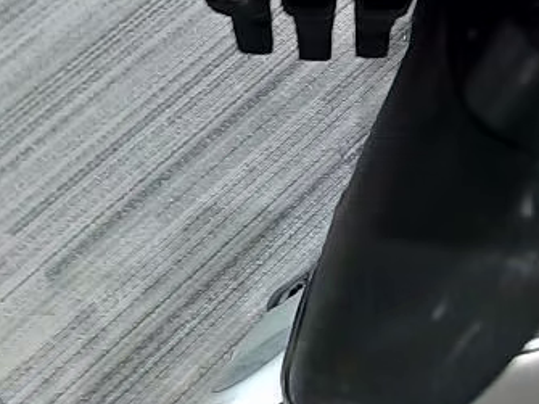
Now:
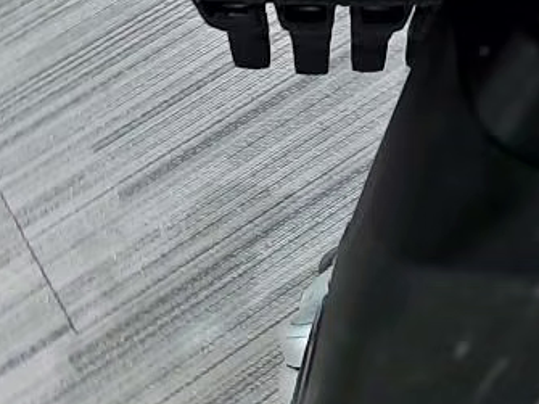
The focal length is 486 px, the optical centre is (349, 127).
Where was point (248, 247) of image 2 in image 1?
[190, 304]
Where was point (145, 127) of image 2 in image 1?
[64, 201]
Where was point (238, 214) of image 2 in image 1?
[175, 273]
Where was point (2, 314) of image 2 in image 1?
out of view
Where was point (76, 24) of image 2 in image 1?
out of view
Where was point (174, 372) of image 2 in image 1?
out of view
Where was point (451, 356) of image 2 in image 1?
on the gripper
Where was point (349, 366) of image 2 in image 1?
on the gripper
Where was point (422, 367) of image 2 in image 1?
on the gripper
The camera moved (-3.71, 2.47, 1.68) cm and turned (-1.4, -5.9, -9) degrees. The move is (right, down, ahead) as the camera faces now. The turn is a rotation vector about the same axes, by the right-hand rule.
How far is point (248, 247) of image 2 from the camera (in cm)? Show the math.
In image 1: (190, 304)
Lens distortion: small
With the camera's turn undone = (190, 304) rotated by (1.4, 5.9, 9) degrees = (221, 264)
Disparity in x = 221 − 248 = -27 px
Pixels from centre = 221 − 349 = -128 px
Depth = (focal length × move right − pixels from centre × move ahead) ÷ disparity = (486 × (-3.71) − (-128) × 1.68) ÷ (-27) = (-1803.06 − (-215.04)) ÷ (-27) = -1588.02 ÷ (-27) = 58.8 cm
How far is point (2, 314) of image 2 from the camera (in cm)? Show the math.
In image 1: out of view, so can't triangulate
Depth ≈ 57.1 cm
